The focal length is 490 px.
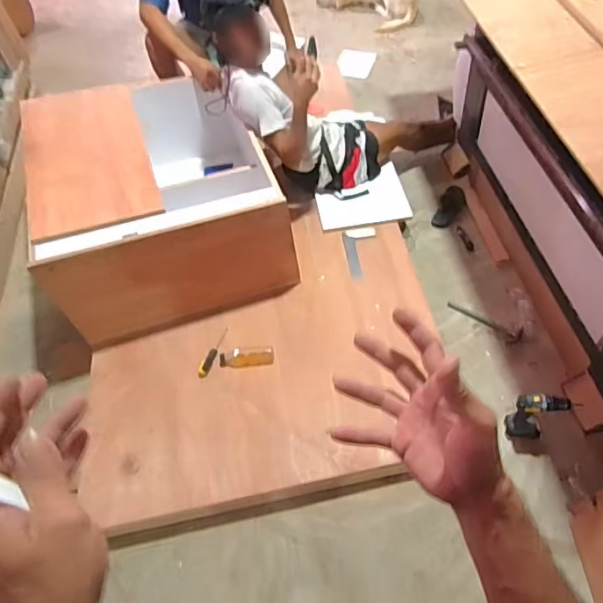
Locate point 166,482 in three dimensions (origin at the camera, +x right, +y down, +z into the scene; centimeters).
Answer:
(-40.5, 56.4, 154.7)

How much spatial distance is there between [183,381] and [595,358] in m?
1.409

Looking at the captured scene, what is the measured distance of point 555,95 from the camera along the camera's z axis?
46.16 inches

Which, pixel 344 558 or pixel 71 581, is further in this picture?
pixel 344 558

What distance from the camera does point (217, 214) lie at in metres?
1.704

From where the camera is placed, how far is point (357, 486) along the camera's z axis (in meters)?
1.445

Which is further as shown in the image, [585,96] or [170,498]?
[170,498]

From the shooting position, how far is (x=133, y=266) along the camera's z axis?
5.711 ft

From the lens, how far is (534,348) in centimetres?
176.2

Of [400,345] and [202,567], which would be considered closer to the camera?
[202,567]

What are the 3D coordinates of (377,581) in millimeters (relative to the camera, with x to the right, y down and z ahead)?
(221, 807, 1320)

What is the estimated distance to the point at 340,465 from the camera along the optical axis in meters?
1.462

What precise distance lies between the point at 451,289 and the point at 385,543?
1067mm

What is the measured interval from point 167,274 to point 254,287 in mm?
303

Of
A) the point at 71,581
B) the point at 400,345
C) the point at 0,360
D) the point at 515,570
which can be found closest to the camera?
the point at 71,581

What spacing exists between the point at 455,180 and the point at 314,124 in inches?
29.45

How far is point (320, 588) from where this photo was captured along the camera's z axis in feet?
4.440

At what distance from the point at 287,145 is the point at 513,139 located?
917 millimetres

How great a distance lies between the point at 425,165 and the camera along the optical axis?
2520 millimetres

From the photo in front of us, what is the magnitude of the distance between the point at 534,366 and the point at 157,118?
187.3cm

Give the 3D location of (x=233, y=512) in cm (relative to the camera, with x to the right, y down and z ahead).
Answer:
(-20.0, 64.6, 148.7)

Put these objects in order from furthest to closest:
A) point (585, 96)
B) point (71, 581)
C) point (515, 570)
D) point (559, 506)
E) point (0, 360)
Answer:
point (0, 360), point (559, 506), point (585, 96), point (515, 570), point (71, 581)

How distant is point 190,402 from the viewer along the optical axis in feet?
5.568
